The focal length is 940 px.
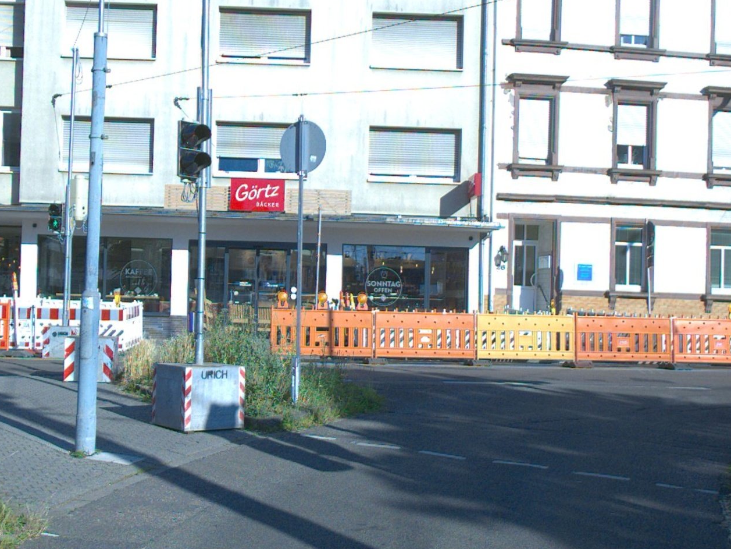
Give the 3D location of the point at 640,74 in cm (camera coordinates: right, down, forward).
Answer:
(779, -541, 2735)

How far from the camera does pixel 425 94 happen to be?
1023 inches

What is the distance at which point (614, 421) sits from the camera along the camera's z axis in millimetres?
11542

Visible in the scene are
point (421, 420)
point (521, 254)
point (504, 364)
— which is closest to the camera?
point (421, 420)

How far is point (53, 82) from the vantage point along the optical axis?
25.1m

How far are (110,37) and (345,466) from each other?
4.04m

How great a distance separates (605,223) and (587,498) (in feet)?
67.7

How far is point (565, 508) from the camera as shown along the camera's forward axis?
6892 millimetres

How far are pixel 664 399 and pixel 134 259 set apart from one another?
19.6 m

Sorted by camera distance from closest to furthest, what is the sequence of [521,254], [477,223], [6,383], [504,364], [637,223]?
[6,383]
[504,364]
[477,223]
[637,223]
[521,254]

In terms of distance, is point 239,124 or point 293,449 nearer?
point 293,449

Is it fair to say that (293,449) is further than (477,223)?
No

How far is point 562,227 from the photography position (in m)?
26.6

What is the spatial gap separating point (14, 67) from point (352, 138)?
964cm

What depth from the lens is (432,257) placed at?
30.5m

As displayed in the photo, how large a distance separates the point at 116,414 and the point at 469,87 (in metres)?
18.0

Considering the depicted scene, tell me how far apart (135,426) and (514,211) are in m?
18.3

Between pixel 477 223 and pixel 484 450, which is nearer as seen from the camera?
pixel 484 450

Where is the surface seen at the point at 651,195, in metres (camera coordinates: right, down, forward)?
(8.01, -2.10, 27.05)

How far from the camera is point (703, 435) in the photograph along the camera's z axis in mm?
10863

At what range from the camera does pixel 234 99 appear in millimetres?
25491

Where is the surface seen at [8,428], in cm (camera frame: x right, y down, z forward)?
(-350, 143, 898)

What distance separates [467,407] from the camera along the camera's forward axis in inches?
480
